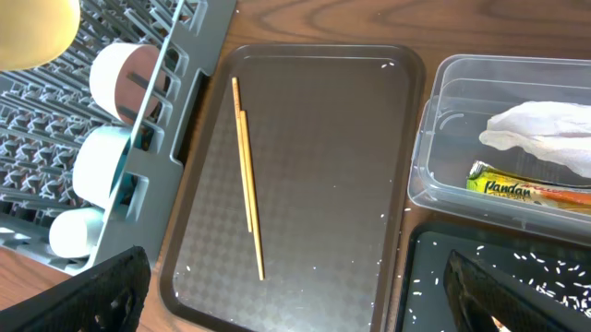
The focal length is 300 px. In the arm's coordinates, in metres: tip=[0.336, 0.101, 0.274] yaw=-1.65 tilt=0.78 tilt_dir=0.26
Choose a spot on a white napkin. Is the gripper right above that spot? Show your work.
White napkin: at (545, 127)
Going straight down, the gripper lands at: (367, 261)
Error right in the picture ≈ 0.185 m
Error up in the picture ≈ 0.130 m
Picture right, in the arm's axes = (cos(yaw), sin(yaw)) = (cos(-1.65), sin(-1.65)) = (-0.079, -0.997)
Picture up, in the arm's axes = (-sin(yaw), cos(yaw)) = (0.997, -0.079)
Move = error right * picture right + error up * picture up = 0.185 * (-0.079, -0.997) + 0.130 * (0.997, -0.079) = (0.115, -0.195) m
Goal = tip + move = (0.336, 0.101) + (0.115, -0.195) = (0.451, -0.094) m
Length of the move = sqrt(0.115^2 + (-0.195)^2) = 0.226 m
Lined up (within 0.02 m)? 0.226 >= 0.02, so no
